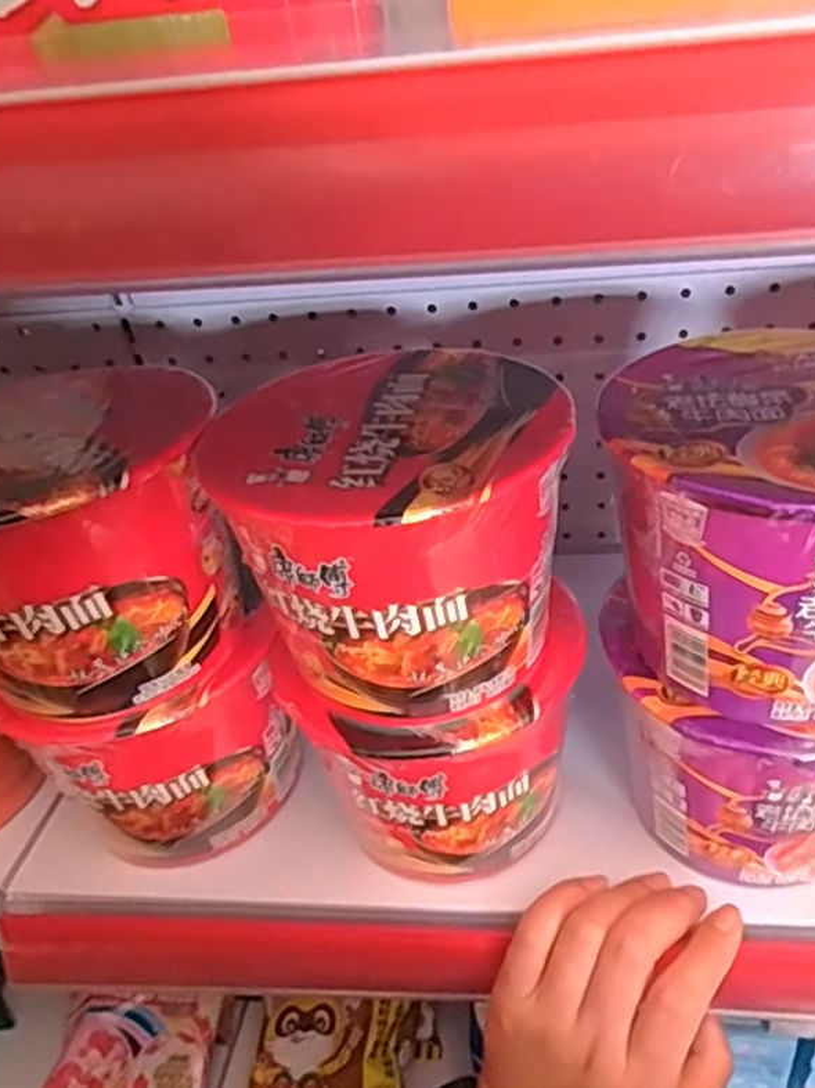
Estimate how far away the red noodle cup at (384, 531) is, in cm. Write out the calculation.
Edge pixels: (194, 461), (566, 461)
Actual span ≈ 14.4 cm
Span in pixels = 566 - 194 = 372 px
Focal length ≈ 820 px
Distance from the camera = focal length × actual span / span in pixels = 820 × 14.4 / 372 = 31.7 cm
